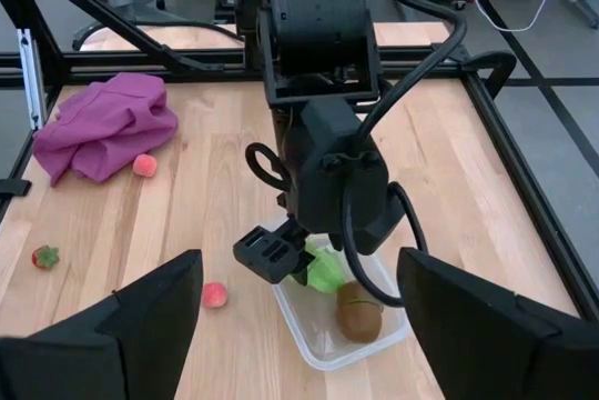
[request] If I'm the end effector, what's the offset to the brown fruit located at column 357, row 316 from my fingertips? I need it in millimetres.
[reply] Right: 86 millimetres, down: 185 millimetres, forward: 211 millimetres
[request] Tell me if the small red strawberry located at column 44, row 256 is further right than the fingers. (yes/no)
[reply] No
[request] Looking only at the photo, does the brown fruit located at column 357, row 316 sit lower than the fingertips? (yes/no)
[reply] Yes
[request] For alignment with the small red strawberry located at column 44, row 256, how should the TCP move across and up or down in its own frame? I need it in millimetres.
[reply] Left: 280 millimetres, down: 160 millimetres
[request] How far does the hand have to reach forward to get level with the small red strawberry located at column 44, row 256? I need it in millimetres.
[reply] ~291 millimetres
